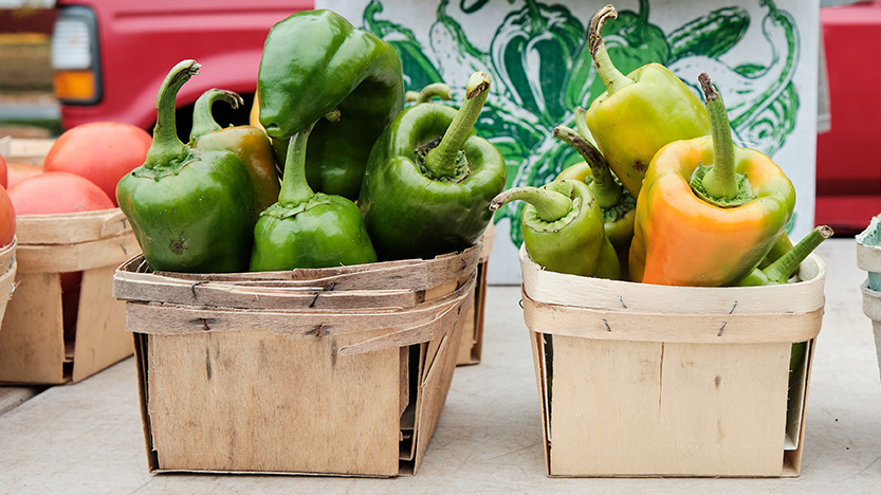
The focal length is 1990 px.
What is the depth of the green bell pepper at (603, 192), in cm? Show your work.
Opposite edges: (554, 127), (630, 244)
Real size: about 6.6 cm
Size in the image = sqrt((630 - 554)^2 + (244 - 127)^2) = 140 px
Depth = focal length * real size / size in the image = 1990 * 6.6 / 140 = 93.8 cm
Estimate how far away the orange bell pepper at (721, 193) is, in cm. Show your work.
Opposite edges: (705, 74), (705, 286)
Real size: about 9.2 cm
Size in the image = 286 - 74 = 212 px
Depth = focal length * real size / size in the image = 1990 * 9.2 / 212 = 86.4 cm
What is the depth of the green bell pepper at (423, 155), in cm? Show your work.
Opposite edges: (472, 74), (471, 246)
Real size: about 7.9 cm
Size in the image = sqrt((472 - 471)^2 + (246 - 74)^2) = 172 px
Depth = focal length * real size / size in the image = 1990 * 7.9 / 172 = 91.4 cm
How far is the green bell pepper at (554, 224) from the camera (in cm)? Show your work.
Opposite edges: (491, 201), (619, 279)
Real size: about 6.6 cm
Size in the image = sqrt((619 - 491)^2 + (279 - 201)^2) = 150 px
Depth = focal length * real size / size in the image = 1990 * 6.6 / 150 = 87.6 cm
